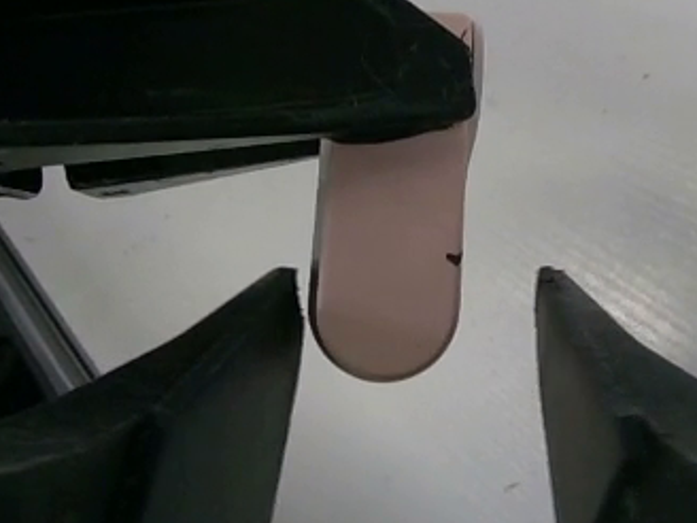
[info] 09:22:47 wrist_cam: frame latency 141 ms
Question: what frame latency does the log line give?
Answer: the log gives a frame latency of 141 ms.

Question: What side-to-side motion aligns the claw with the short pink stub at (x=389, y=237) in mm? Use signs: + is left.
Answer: 3

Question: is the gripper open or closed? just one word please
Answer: open

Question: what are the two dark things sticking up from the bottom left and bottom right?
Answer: the gripper's fingers

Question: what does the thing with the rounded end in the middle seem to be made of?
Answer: it looks like it's made of smooth plastic.

